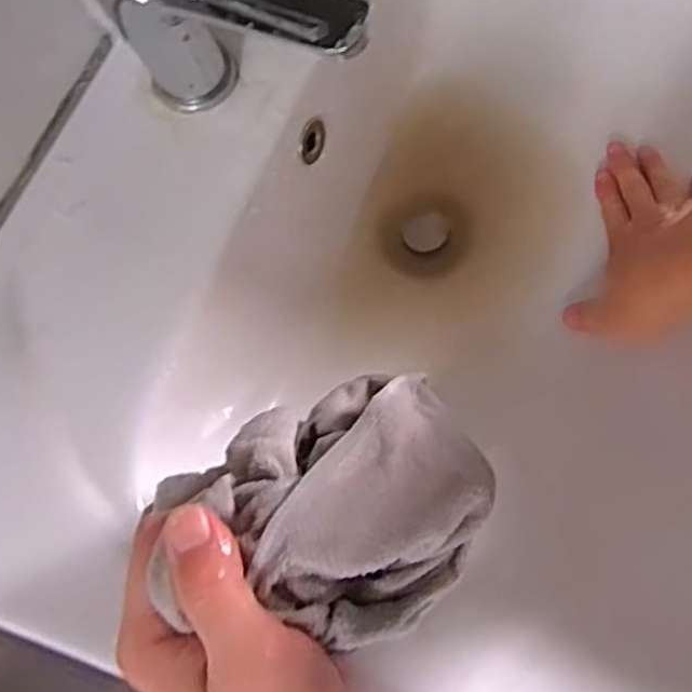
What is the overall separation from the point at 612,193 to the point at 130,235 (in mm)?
322

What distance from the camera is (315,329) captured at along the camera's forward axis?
19.91 inches

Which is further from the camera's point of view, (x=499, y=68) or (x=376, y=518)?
(x=499, y=68)

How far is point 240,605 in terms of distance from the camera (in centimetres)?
28.8

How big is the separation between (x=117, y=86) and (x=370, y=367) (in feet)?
0.783

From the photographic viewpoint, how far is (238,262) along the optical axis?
1.459 feet

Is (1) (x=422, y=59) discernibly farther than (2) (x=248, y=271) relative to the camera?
Yes

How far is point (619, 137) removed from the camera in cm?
53.4

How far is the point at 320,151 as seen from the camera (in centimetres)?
48.1

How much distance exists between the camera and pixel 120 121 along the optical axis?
460 mm

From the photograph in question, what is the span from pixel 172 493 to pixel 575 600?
0.773ft

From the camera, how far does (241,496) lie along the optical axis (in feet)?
1.023

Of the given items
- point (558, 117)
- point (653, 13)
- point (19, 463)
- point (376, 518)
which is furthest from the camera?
point (558, 117)

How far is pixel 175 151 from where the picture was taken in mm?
449

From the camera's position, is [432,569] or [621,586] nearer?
[432,569]

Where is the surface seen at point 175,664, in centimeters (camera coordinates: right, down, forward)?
(-5.8, 11.2, 29.9)

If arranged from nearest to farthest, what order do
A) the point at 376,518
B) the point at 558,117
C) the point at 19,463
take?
1. the point at 376,518
2. the point at 19,463
3. the point at 558,117

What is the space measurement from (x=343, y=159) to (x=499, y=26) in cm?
16.5

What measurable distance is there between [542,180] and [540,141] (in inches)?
1.19

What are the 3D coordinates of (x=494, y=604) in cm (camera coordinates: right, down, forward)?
(8.8, 14.6, 44.4)

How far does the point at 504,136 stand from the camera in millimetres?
555

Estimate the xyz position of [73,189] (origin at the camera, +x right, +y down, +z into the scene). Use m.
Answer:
(-0.152, -0.092, 0.452)
